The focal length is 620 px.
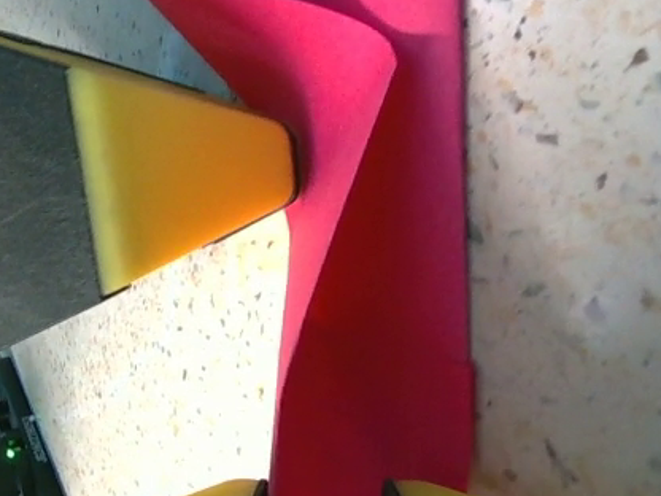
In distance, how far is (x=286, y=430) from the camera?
11.1 cm

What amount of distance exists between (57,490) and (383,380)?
0.34m

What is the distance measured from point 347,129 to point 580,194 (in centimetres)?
4.1

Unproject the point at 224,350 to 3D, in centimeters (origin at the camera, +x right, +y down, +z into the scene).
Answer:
(-2.8, 2.7, 16.3)

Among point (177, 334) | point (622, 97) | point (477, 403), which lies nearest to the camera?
point (622, 97)

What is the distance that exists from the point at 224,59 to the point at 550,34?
73 millimetres

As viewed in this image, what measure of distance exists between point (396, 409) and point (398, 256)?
0.085 feet

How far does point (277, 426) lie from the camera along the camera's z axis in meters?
0.11

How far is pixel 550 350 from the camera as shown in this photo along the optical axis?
0.274ft

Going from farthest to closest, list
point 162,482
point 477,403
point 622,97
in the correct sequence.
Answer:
point 162,482
point 477,403
point 622,97

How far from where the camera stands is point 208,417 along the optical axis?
17.7 cm

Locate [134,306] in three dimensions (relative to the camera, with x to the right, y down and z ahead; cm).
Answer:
(-7.0, 2.1, 22.0)

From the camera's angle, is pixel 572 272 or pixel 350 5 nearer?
pixel 572 272

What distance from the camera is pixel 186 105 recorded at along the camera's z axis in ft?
0.33

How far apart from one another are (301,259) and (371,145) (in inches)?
1.17

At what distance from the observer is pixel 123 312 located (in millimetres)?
231

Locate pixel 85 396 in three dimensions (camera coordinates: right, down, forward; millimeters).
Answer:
(-118, 72, 293)

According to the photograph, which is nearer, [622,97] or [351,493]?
[622,97]

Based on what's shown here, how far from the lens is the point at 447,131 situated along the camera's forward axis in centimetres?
9.2

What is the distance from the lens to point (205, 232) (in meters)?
0.10

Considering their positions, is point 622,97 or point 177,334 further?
point 177,334

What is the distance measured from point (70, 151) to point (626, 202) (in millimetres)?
77

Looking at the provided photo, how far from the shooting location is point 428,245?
0.318 feet
